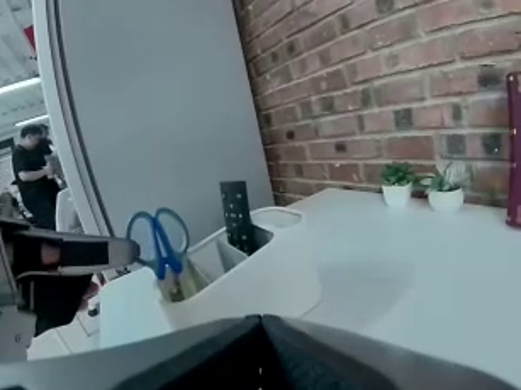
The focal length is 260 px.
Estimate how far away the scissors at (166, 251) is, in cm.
27.5
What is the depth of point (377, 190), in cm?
59.6
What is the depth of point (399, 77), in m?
0.460
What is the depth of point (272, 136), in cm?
86.9
